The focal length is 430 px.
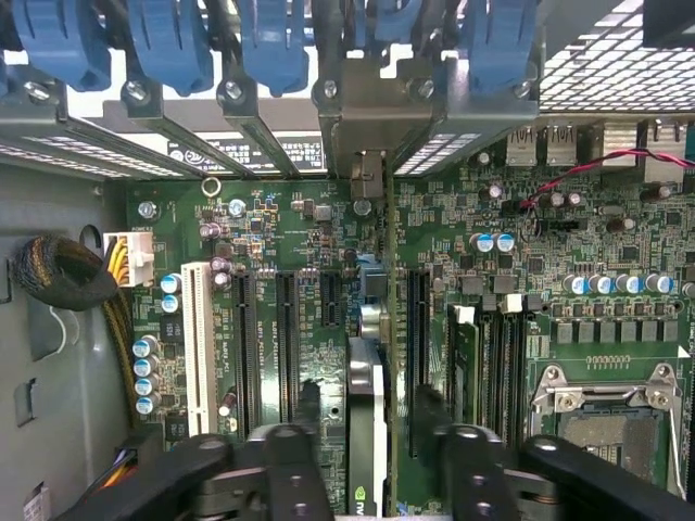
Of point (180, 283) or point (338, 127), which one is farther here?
point (180, 283)

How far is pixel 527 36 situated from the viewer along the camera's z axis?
7.7 cm

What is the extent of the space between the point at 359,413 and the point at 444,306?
3.42 inches

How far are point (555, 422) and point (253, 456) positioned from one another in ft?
0.562

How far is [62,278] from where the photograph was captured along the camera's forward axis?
0.141m

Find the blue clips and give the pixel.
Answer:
(175, 45)

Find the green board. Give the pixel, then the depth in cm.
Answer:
[303,271], 20.2 cm

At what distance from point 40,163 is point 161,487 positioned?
115mm

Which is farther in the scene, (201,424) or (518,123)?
(201,424)

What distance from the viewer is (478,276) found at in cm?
20.2

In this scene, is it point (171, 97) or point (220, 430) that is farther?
point (220, 430)

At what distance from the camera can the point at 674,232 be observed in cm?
20.4

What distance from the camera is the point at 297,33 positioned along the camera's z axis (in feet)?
0.257

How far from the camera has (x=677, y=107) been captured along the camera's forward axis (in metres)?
0.161

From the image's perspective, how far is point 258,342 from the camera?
20.4 centimetres

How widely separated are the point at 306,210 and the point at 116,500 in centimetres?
14.1

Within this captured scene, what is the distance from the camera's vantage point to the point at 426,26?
3.36 inches

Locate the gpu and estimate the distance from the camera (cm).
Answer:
[368, 358], 14.2 cm

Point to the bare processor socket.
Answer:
(603, 418)

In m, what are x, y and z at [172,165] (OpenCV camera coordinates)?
(-0.066, -0.038, 0.162)

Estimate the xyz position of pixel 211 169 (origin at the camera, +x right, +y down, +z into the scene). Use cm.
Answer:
(-5.6, -4.0, 17.8)
